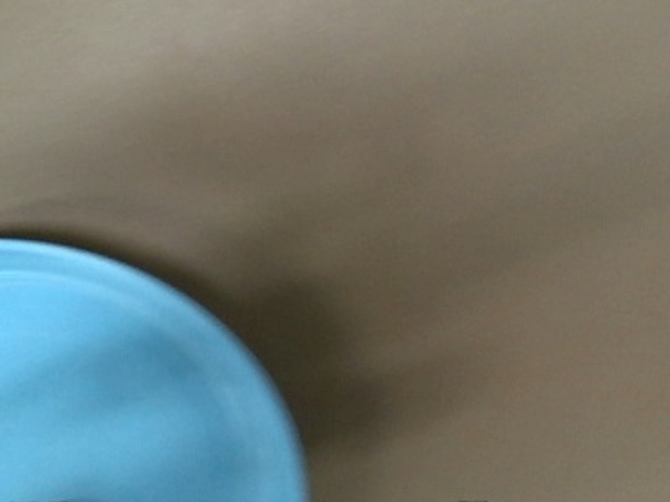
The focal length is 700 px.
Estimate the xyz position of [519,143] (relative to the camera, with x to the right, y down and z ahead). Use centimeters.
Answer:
(6.4, -3.7, 24.7)

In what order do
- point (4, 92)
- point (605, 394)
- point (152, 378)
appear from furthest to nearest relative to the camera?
1. point (605, 394)
2. point (152, 378)
3. point (4, 92)

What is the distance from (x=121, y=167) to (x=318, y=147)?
0.216 ft

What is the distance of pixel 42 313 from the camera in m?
0.231

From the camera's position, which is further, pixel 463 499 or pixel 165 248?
pixel 463 499

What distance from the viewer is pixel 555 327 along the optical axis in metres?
0.268

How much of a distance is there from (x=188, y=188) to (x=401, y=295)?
85 millimetres

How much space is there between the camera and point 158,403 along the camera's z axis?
0.245 meters

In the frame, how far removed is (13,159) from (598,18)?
20.0cm

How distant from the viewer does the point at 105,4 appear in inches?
8.46

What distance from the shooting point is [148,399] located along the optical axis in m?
0.245

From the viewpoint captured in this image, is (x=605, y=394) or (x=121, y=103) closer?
(x=121, y=103)

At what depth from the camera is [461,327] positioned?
0.262 m

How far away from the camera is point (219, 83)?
8.92 inches

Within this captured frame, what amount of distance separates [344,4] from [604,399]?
7.09 inches

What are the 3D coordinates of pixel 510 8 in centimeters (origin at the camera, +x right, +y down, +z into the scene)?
(5.7, -8.0, 23.4)

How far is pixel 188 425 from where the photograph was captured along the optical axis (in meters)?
0.248
